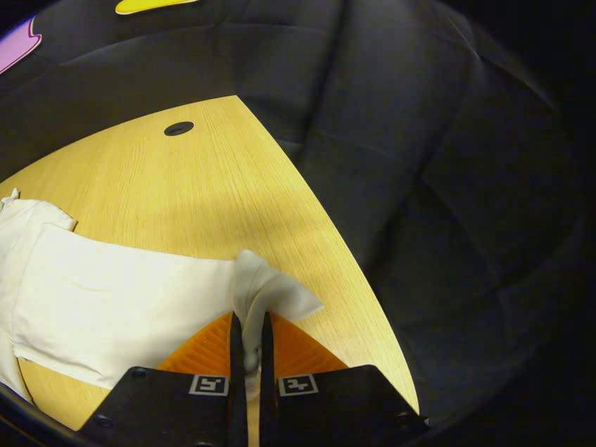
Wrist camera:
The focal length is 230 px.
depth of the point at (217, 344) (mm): 92
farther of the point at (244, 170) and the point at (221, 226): point at (244, 170)
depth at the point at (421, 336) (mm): 544
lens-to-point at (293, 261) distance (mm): 195
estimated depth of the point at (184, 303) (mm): 149
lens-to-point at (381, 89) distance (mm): 358
